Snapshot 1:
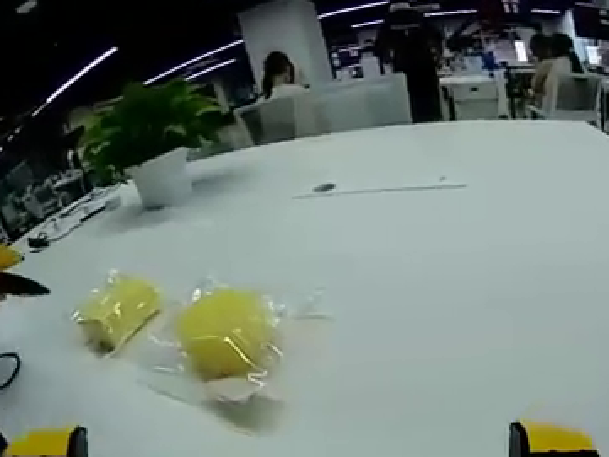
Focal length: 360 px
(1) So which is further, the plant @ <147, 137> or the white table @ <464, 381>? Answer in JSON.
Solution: {"result": "plant"}
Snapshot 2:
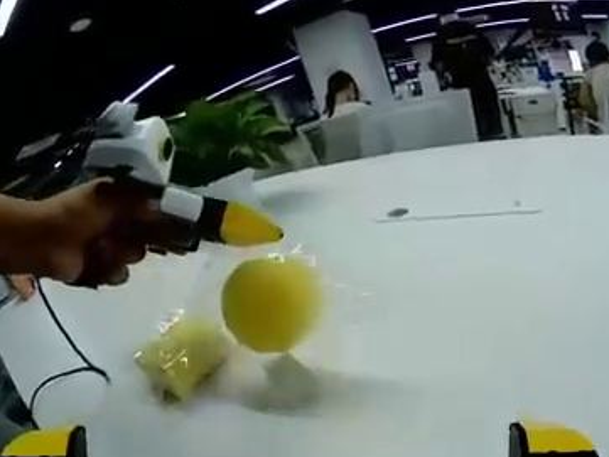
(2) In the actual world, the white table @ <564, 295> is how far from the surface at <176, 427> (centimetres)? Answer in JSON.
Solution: {"result_cm": 39.4}
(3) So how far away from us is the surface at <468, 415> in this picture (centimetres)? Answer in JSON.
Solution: {"result_cm": 20.3}
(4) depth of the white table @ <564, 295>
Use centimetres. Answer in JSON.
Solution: {"result_cm": 27.5}
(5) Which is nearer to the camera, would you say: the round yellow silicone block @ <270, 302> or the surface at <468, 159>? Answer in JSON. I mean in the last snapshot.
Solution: {"result": "round yellow silicone block @ <270, 302>"}
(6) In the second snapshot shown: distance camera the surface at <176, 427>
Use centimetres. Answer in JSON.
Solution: {"result_cm": 27.6}
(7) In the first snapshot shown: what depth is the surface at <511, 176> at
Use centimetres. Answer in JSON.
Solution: {"result_cm": 52.1}
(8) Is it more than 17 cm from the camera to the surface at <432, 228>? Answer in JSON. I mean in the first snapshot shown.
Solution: {"result": true}
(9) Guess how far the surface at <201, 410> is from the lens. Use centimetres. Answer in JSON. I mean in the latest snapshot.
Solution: {"result_cm": 29.2}
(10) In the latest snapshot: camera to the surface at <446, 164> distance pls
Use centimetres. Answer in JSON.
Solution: {"result_cm": 84.0}
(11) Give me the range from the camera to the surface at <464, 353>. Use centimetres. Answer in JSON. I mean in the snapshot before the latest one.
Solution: {"result_cm": 23.1}
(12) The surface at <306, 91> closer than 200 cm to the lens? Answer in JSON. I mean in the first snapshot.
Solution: {"result": true}
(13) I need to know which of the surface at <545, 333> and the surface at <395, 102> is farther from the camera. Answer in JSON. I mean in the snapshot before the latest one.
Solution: {"result": "surface at <395, 102>"}
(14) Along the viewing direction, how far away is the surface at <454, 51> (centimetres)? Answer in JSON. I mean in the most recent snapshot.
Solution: {"result_cm": 225.6}
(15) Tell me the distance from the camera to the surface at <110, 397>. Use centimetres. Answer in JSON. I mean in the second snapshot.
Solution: {"result_cm": 34.7}
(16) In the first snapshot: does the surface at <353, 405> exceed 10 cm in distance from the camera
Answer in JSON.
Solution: {"result": true}
